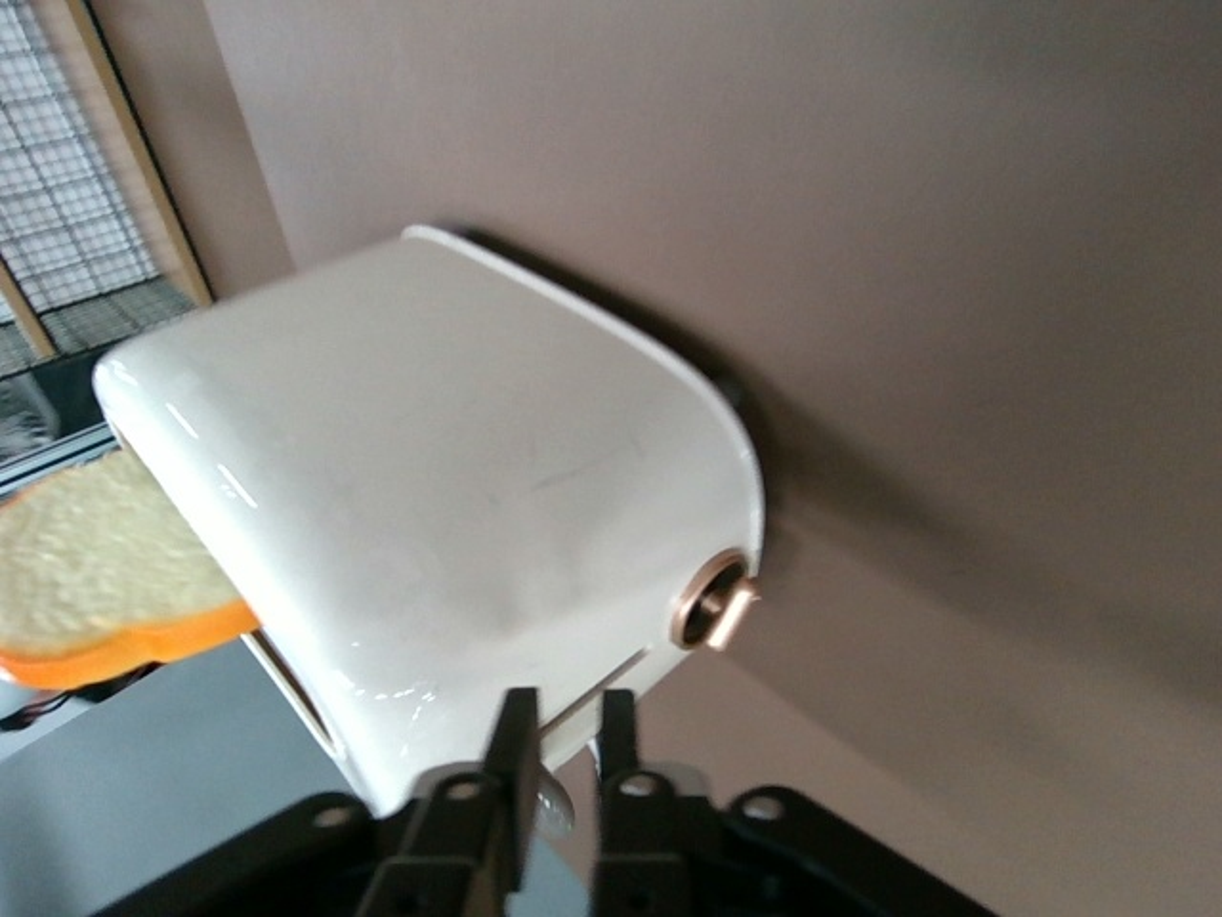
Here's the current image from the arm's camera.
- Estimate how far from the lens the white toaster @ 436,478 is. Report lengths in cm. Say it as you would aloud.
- twenty centimetres
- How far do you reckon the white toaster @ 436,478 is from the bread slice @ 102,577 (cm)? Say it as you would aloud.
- eleven centimetres
